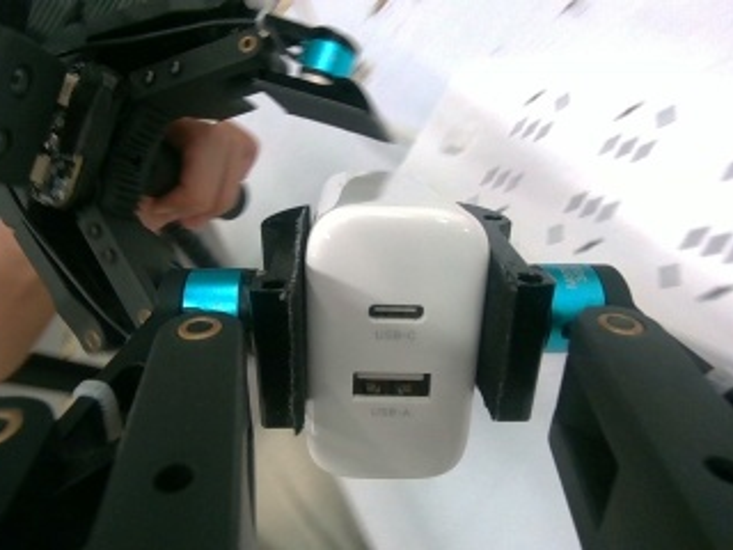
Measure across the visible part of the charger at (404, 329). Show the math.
Actual span ≈ 3.1 cm
Opposite edges: (308, 319), (476, 338)
Span in the image = √((476 − 308)² + (338 − 319)²) = 169 px
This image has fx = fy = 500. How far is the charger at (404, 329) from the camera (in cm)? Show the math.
Distance from the camera = focal length × actual span / span in the image = 500 × 3.1 / 169 = 9.2 cm
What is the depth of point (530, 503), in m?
0.189
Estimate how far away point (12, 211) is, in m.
0.162
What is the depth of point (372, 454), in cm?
10.0
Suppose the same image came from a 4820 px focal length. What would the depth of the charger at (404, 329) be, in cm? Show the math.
Distance from the camera = focal length × actual span / span in the image = 4820 × 3.1 / 169 = 88.4 cm
